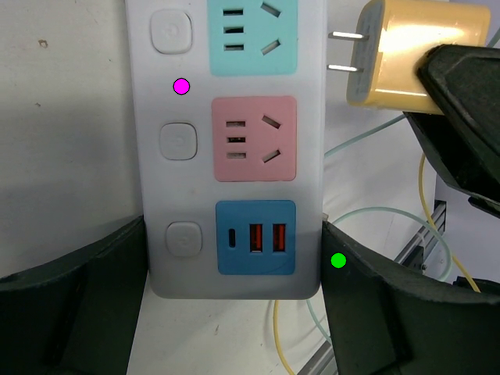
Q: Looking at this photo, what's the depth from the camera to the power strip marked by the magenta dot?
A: The distance between the lens and the power strip marked by the magenta dot is 12.3 cm.
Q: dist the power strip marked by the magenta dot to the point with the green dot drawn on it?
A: distance from the power strip marked by the magenta dot to the point with the green dot drawn on it is roughly 9.1 cm
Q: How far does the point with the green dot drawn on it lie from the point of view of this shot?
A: The depth of the point with the green dot drawn on it is 11.3 cm.
